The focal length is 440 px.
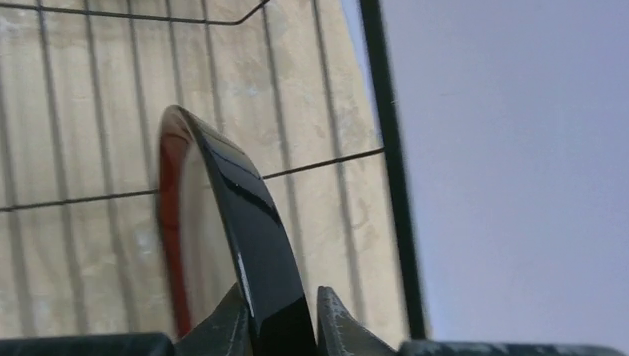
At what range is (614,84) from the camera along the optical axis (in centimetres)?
28.9

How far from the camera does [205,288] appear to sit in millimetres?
208

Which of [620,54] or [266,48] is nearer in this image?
[620,54]

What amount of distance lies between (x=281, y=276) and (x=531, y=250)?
0.312 meters

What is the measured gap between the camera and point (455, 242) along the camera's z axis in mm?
415

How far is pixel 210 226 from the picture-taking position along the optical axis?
0.650ft

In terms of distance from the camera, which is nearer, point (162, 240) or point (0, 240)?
point (0, 240)

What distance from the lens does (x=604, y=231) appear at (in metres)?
0.316

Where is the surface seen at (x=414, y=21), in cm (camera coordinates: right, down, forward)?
(8.8, -13.9, 39.0)

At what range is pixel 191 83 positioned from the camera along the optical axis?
32.3 centimetres

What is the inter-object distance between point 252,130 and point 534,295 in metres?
0.271

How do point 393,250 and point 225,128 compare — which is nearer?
point 225,128

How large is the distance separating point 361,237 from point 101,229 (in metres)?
0.224

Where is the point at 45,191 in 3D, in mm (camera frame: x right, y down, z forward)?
(-166, 8, 258)

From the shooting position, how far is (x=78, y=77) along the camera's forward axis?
0.276m

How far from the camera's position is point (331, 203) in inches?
15.26

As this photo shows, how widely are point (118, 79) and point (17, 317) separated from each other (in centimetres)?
16.2

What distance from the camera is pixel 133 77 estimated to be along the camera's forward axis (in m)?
0.297

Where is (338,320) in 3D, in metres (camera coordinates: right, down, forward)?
(0.005, 0.033, 0.100)

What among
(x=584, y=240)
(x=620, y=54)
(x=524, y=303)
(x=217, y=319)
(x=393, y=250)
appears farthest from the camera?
(x=393, y=250)

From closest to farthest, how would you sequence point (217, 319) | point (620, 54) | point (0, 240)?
1. point (217, 319)
2. point (0, 240)
3. point (620, 54)

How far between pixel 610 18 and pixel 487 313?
0.852 ft

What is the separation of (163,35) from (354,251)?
0.790ft
